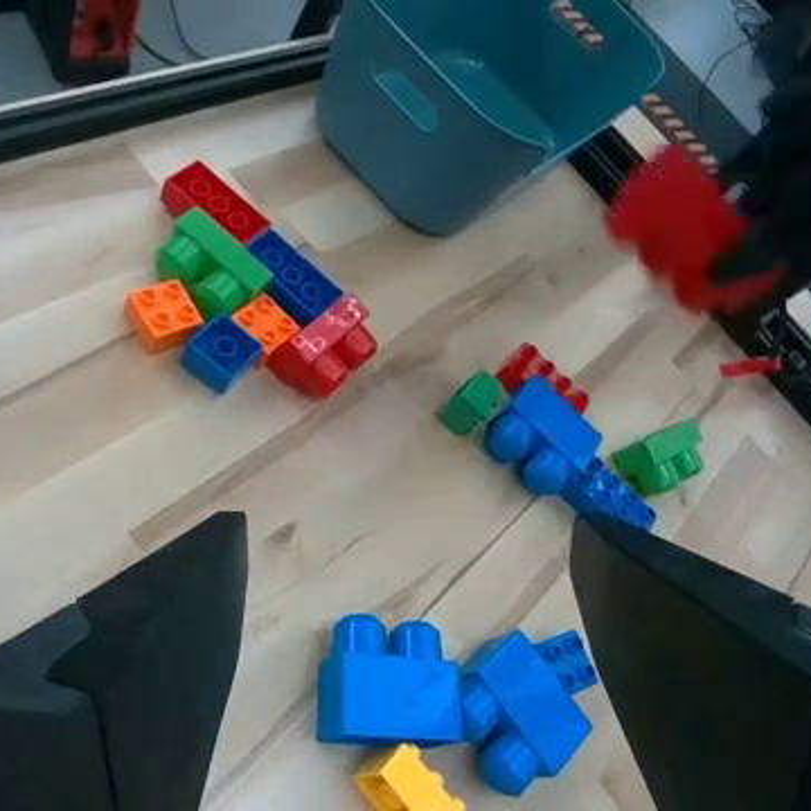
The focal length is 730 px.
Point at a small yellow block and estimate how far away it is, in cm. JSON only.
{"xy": [408, 778], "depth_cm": 33.0}
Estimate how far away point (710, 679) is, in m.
0.07
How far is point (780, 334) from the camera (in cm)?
66.9
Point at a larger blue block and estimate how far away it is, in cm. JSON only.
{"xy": [528, 724], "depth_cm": 36.8}
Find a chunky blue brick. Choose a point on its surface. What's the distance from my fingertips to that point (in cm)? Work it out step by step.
Where the fingertips would meet: pixel (414, 540), depth ≈ 11.0 cm
Chunky blue brick: pixel (388, 679), depth ≈ 34.7 cm
Forward = object depth - fingertip depth = 34.7 - 11.0 = 23.7 cm
Right of the fingertips ≈ 1.0 cm
Down from the fingertips ≈ 10.8 cm
Distance = √(forward² + right² + down²) = √(23.7² + 1.0² + 10.8²) = 26.1 cm
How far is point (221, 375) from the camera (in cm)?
40.4
